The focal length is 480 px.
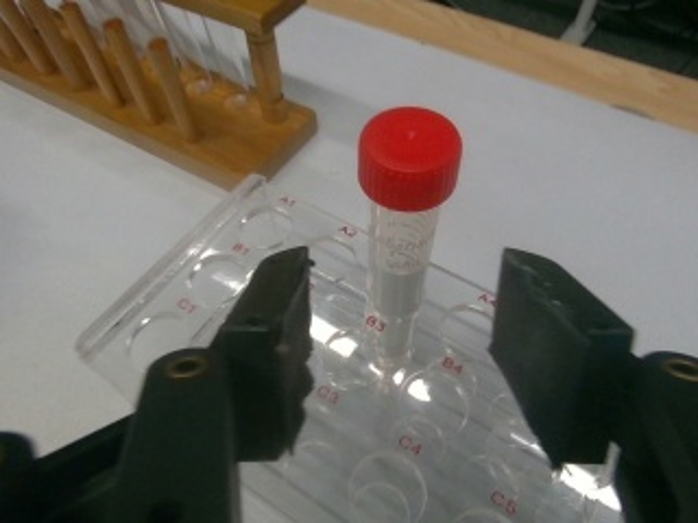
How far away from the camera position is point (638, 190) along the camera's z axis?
0.258 m

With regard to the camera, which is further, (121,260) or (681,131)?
(681,131)

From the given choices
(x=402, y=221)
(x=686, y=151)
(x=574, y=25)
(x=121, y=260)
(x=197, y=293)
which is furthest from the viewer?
(x=574, y=25)

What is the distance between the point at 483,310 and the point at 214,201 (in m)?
0.169

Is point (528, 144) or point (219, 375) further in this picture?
point (528, 144)

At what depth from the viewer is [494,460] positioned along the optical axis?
112mm

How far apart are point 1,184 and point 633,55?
1665 millimetres

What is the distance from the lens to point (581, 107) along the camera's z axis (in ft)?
0.987

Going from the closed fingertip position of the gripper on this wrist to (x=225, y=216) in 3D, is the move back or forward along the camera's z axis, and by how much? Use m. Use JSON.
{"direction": "forward", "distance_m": 0.042}

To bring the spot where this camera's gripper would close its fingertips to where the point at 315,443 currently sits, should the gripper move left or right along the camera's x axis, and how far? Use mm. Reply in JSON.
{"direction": "left", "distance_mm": 19}

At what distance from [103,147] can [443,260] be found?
0.209 m

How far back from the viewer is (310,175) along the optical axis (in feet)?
0.872

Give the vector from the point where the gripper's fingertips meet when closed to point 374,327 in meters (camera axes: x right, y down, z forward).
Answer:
(-0.004, 0.012, 0.020)

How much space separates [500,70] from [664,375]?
0.306 meters

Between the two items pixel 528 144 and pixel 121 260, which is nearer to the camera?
pixel 121 260

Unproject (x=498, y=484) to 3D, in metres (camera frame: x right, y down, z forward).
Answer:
(0.035, 0.052, 0.109)

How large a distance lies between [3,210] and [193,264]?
0.176m

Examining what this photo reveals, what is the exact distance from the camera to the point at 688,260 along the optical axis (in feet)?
0.756

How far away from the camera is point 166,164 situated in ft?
0.892

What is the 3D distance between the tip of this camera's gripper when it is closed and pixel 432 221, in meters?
0.019

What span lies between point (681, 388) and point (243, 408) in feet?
0.204

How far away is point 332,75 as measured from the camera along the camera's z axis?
0.322 metres

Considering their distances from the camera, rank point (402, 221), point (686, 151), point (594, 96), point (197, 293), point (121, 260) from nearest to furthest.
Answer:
point (402, 221) < point (197, 293) < point (121, 260) < point (686, 151) < point (594, 96)

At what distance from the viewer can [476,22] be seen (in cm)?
39.8

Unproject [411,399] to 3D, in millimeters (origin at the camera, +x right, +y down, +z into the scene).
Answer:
(16, 35, 121)

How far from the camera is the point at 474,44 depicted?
38.0 cm

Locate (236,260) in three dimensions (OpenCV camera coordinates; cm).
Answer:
(-3.5, 0.0, 14.7)
